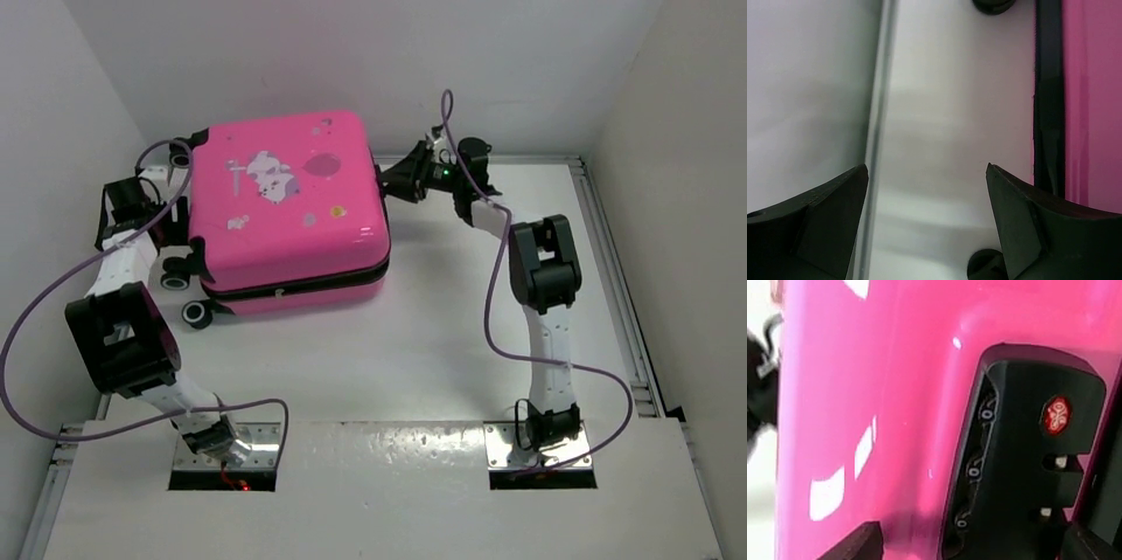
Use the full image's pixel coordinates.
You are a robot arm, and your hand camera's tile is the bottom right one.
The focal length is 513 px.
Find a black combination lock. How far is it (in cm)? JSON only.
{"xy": [1008, 489], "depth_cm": 12.9}
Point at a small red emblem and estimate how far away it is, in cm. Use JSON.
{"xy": [1059, 412], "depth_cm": 12.4}
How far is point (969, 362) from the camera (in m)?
0.13
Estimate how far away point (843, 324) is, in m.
0.12
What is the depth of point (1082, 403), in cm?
12.4
